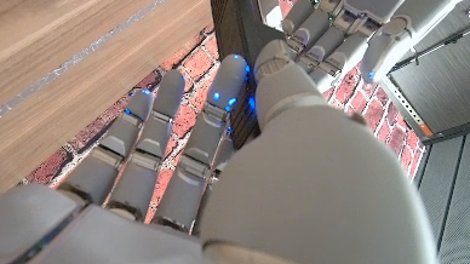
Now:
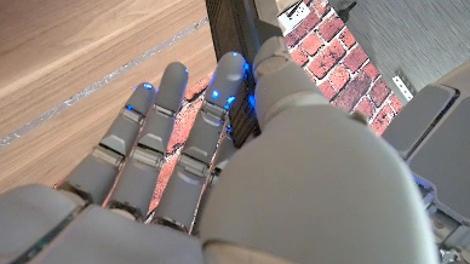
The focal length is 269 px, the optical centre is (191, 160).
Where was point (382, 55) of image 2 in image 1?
hidden
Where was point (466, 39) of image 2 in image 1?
hidden
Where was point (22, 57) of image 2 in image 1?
[17, 19]
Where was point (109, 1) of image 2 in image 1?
out of view
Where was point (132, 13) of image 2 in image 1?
out of view
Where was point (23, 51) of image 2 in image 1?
[18, 12]
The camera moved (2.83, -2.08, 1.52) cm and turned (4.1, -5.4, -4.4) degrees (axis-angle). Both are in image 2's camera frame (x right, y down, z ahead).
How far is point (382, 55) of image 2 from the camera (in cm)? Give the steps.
Match in image 1: hidden, so can't triangulate
Estimated depth ~ 178.8 cm
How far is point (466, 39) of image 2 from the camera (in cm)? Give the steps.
Match in image 1: hidden, so can't triangulate
Estimated depth ~ 143.5 cm
